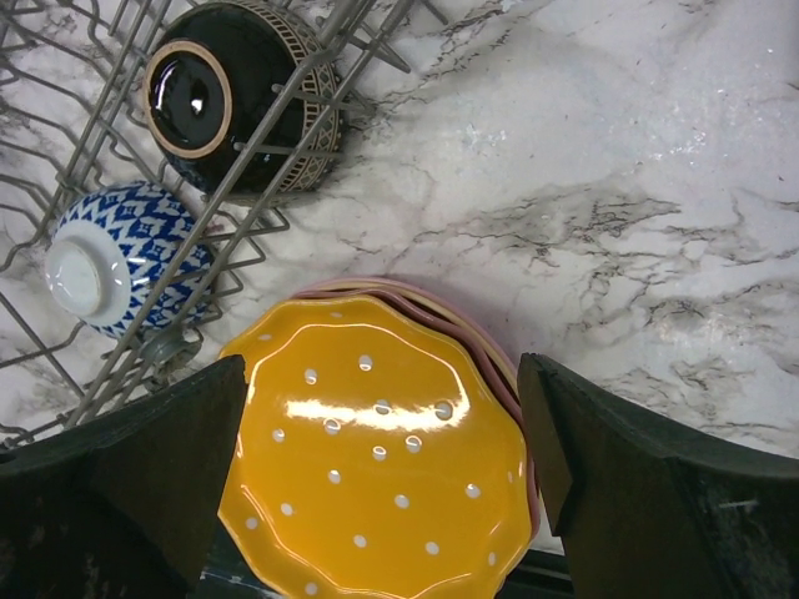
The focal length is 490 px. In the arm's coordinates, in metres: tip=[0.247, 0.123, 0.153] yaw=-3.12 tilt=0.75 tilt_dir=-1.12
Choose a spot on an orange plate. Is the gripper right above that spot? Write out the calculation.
Orange plate: at (378, 477)
Where the gripper would land: (485, 289)
Error right in the picture ≈ -0.048 m
Error up in the picture ≈ -0.101 m
Picture right, in the arm's axes = (cos(yaw), sin(yaw)) = (cos(-3.12), sin(-3.12)) = (-1.000, -0.022)
Picture up, in the arm's axes = (-sin(yaw), cos(yaw)) = (0.022, -1.000)
Move = error right · picture right + error up · picture up = -0.048 · (-1.000, -0.022) + (-0.101) · (0.022, -1.000) = (0.046, 0.102) m
Target = tip + move = (0.247, 0.123) + (0.046, 0.102) = (0.293, 0.225) m
Distance to move = √(0.046² + 0.102²) = 0.112 m
Lined up (within 0.02 m)? 0.112 ≥ 0.02, so no
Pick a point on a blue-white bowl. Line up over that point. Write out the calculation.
Blue-white bowl: at (117, 237)
Where the gripper would land: (485, 289)
Error right in the picture ≈ -0.217 m
Error up in the picture ≈ 0.032 m
Picture right, in the arm's axes = (cos(yaw), sin(yaw)) = (cos(-3.12), sin(-3.12)) = (-1.000, -0.022)
Picture up, in the arm's axes = (-sin(yaw), cos(yaw)) = (0.022, -1.000)
Move = error right · picture right + error up · picture up = -0.217 · (-1.000, -0.022) + 0.032 · (0.022, -1.000) = (0.218, -0.027) m
Target = tip + move = (0.247, 0.123) + (0.218, -0.027) = (0.465, 0.096) m
Distance to move = √(0.218² + (-0.027)²) = 0.220 m
Already lined up (within 0.02 m)? 0.220 ≥ 0.02, so no
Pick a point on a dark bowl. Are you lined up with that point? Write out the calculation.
Dark bowl: at (215, 68)
Where the gripper would land: (485, 289)
Error right in the picture ≈ -0.111 m
Error up in the picture ≈ 0.112 m
Picture right, in the arm's axes = (cos(yaw), sin(yaw)) = (cos(-3.12), sin(-3.12)) = (-1.000, -0.022)
Picture up, in the arm's axes = (-sin(yaw), cos(yaw)) = (0.022, -1.000)
Move = error right · picture right + error up · picture up = -0.111 · (-1.000, -0.022) + 0.112 · (0.022, -1.000) = (0.113, -0.110) m
Target = tip + move = (0.247, 0.123) + (0.113, -0.110) = (0.360, 0.013) m
Distance to move = √(0.113² + (-0.110)²) = 0.158 m
Lined up (within 0.02 m)? 0.158 ≥ 0.02, so no
